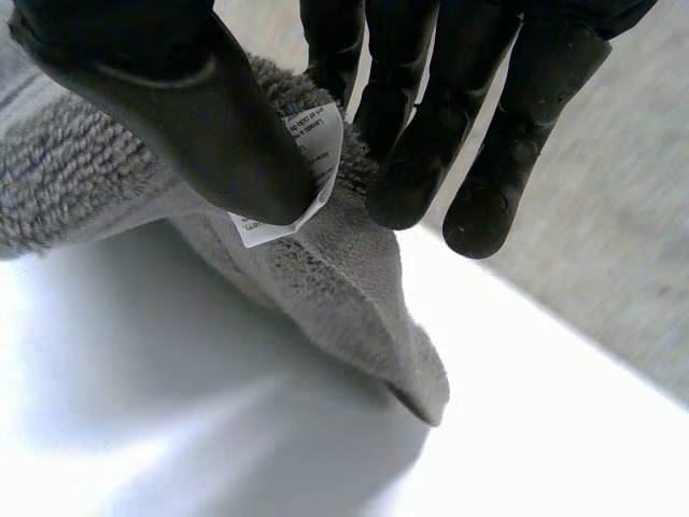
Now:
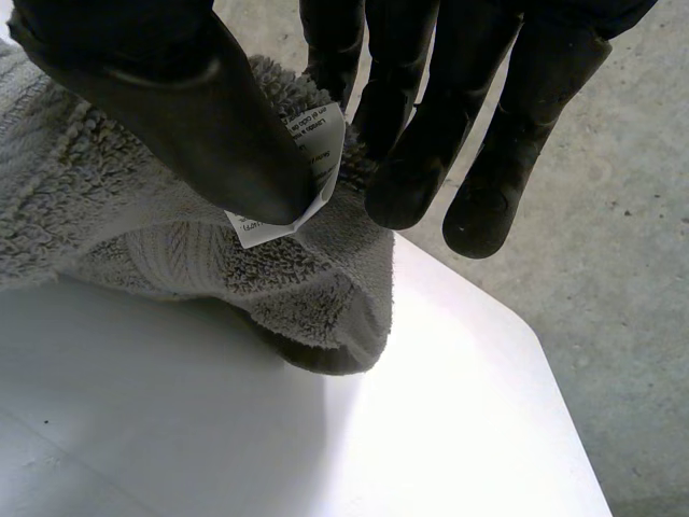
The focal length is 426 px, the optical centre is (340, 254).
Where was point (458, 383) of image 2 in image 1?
out of view
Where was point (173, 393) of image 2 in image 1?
out of view
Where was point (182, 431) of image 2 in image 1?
out of view
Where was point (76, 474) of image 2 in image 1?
out of view
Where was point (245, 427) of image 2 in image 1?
out of view
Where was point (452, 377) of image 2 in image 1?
out of view
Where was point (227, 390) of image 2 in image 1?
out of view
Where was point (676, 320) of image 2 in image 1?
out of view
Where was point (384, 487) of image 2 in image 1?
out of view
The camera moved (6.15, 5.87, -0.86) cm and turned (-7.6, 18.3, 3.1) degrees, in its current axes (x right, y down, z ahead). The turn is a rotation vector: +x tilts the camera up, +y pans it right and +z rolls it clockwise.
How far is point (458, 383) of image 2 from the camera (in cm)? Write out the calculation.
Same point in image 1: out of view, so can't triangulate
Depth by eye: about 37.2 cm
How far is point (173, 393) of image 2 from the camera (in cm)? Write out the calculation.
Same point in image 1: out of view, so can't triangulate
Depth by eye: about 20.9 cm
